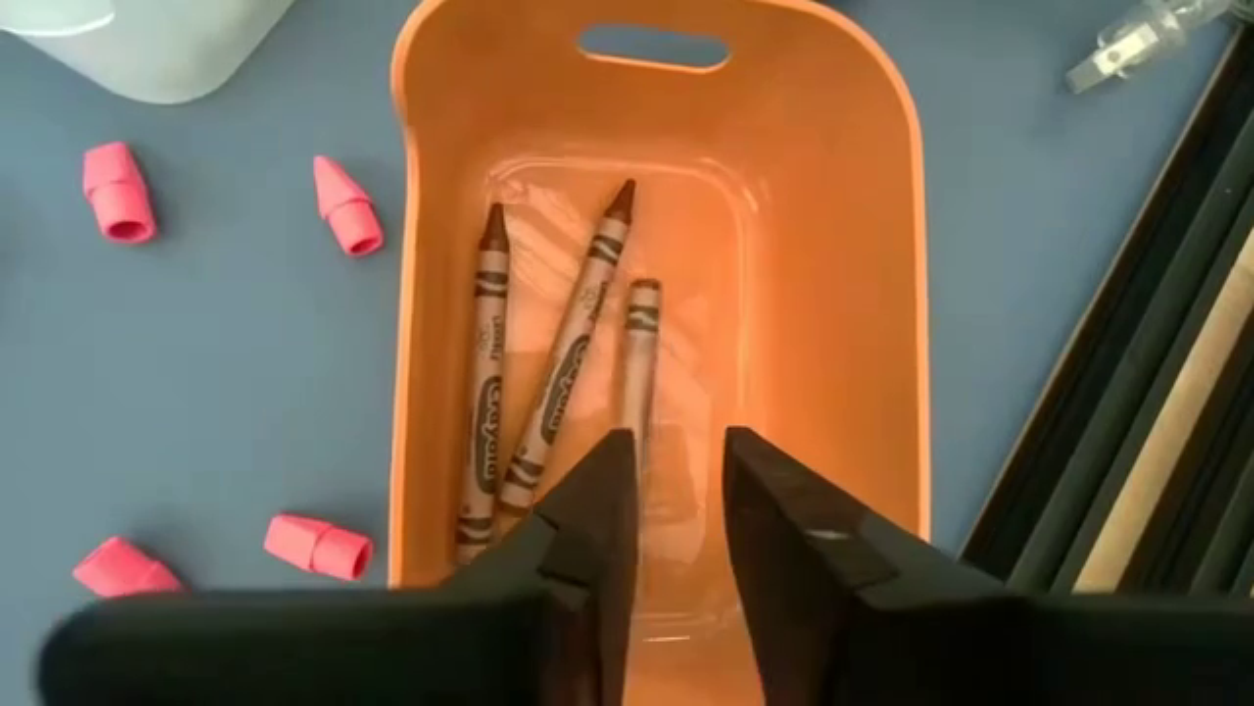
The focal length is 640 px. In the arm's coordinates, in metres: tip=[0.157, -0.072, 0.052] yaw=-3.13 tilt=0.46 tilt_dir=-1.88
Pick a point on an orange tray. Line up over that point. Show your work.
Orange tray: pixel (861, 295)
Where the gripper would land: (628, 434)
Gap right in the image ≈ 0.046 m
Gap up in the image ≈ 0.032 m
Image right, in the arm's axes = (cos(yaw), sin(yaw)) = (cos(-3.13), sin(-3.13)) = (-1.000, -0.012)
Image up, in the arm's axes = (-sin(yaw), cos(yaw)) = (0.012, -1.000)
Move = gap right * image right + gap up * image up = 0.046 * (-1.000, -0.012) + 0.032 * (0.012, -1.000) = (-0.046, -0.033) m
Goal = tip + move = (0.157, -0.072) + (-0.046, -0.033) = (0.111, -0.105) m
Distance to move = sqrt((-0.046)^2 + (-0.033)^2) = 0.057 m
Lined up before moving (within 0.02 m)? 0.057 >= 0.02, so no
